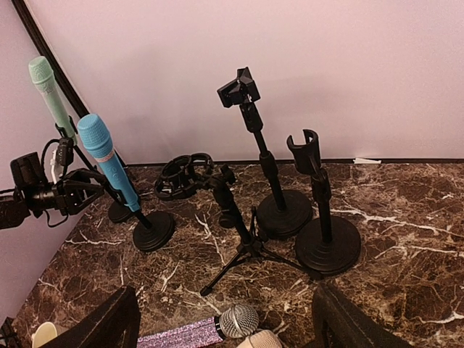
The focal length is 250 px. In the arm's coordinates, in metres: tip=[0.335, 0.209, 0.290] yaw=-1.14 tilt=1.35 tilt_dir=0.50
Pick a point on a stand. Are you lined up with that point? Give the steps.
Stand: at (328, 244)
Spot straight below the gripper: below the image
Error right in the image ~ 0.082 m
Error up in the image ~ 0.173 m
Image right, in the arm's axes = (cos(yaw), sin(yaw)) = (cos(-1.14), sin(-1.14)) = (0.418, -0.909)
Image up, in the arm's axes = (-sin(yaw), cos(yaw)) = (0.909, 0.418)
Move = error right * image right + error up * image up = 0.082 * (0.418, -0.909) + 0.173 * (0.909, 0.418) = (0.192, -0.002) m
Goal = tip + move = (0.335, 0.209) + (0.192, -0.002) = (0.527, 0.207) m
Distance to move = sqrt(0.192**2 + (-0.002)**2) = 0.192 m
Lined up (within 0.02 m)? 0.192 >= 0.02, so no
